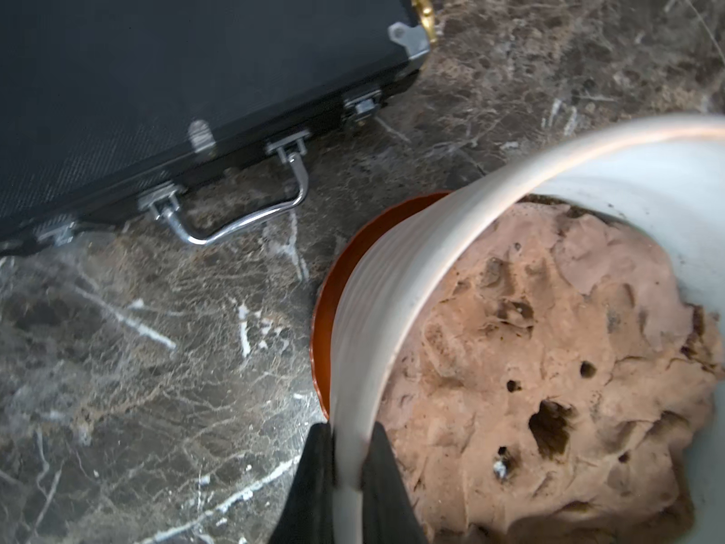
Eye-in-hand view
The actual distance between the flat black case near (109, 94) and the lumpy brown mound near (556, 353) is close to 25.7 centimeters.
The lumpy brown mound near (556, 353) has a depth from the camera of 12.6 centimeters.
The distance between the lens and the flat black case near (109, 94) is 16.5 centimeters.
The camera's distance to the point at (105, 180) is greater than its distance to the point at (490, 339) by 4.5 centimeters.
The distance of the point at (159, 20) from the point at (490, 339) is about 23.4 centimeters.
